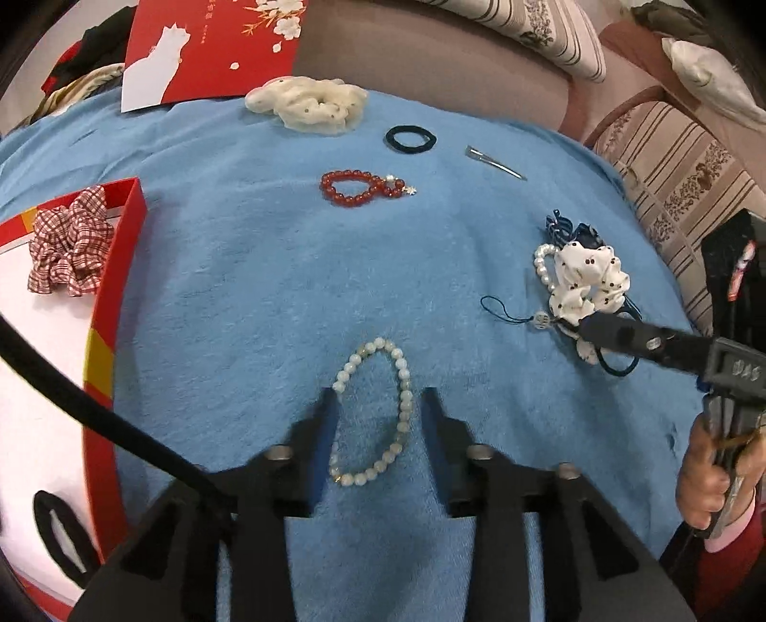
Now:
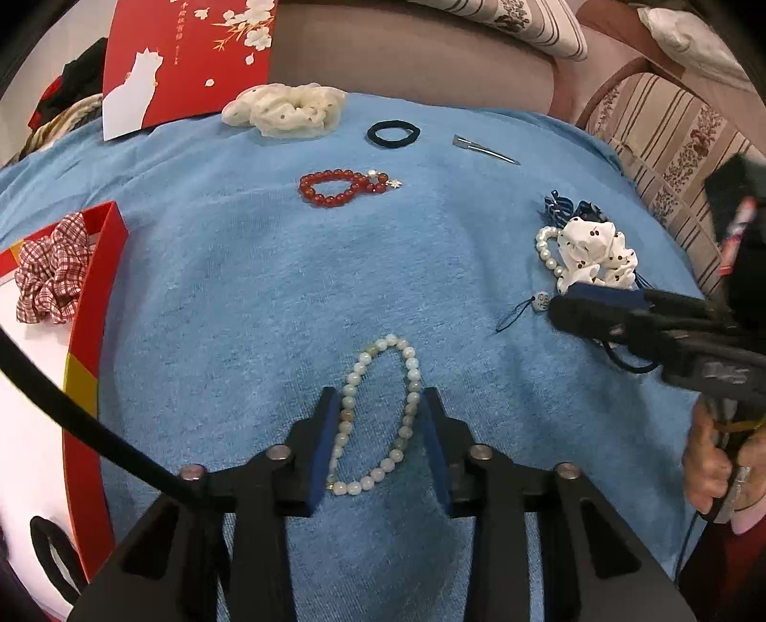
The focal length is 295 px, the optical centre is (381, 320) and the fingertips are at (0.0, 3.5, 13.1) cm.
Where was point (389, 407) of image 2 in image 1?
[392, 400]
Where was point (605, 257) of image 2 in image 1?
[598, 281]
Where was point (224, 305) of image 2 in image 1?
[248, 292]
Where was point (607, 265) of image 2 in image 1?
[599, 287]
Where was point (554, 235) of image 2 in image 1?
[551, 252]
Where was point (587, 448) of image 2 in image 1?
[566, 449]
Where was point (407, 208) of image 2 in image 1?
[420, 214]
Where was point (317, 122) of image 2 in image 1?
[339, 120]
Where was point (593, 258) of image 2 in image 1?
[586, 281]
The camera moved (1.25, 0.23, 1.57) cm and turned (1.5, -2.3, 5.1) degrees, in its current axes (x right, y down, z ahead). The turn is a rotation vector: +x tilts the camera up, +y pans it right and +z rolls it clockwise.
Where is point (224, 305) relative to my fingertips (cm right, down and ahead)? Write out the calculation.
In image 1: (248, 292)
Lens distortion: too large to triangulate
Estimated depth ≈ 13.1 cm
Right of the camera ≈ -7.8 cm
Down from the camera ≈ -0.7 cm
Offset = (right, down, depth) − fingertips = (-7.8, -0.7, 13.1) − (0.0, 3.5, 13.1) = (-7.8, -4.2, 0.0) cm
Would the fingertips close on that exact spot? no
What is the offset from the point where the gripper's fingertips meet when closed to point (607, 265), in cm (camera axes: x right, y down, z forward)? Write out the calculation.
In image 1: (599, 287)
Lens distortion: too large to triangulate
Estimated depth ≈ 17.2 cm
Right of the camera ≈ 17.1 cm
Down from the camera ≈ -4.2 cm
Offset = (right, down, depth) − fingertips = (17.1, -4.2, 17.2) − (0.0, 3.5, 13.1) = (17.1, -7.7, 4.1) cm
Would the fingertips close on that exact spot? no
